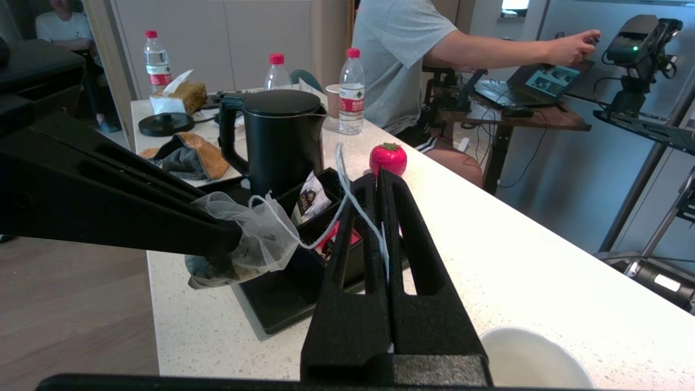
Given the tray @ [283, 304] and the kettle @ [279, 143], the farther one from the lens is the kettle.
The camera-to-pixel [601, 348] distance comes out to 39.4 centimeters.
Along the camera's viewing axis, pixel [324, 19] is 228.4 centimeters out.
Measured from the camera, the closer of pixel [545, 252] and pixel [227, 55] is pixel [545, 252].
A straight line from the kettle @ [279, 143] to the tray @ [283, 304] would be 23.0 centimeters long.
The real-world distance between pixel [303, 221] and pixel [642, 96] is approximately 121.7 centimeters.
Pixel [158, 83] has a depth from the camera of 104.5 centimeters.
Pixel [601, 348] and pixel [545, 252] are 16.3 centimeters apart.
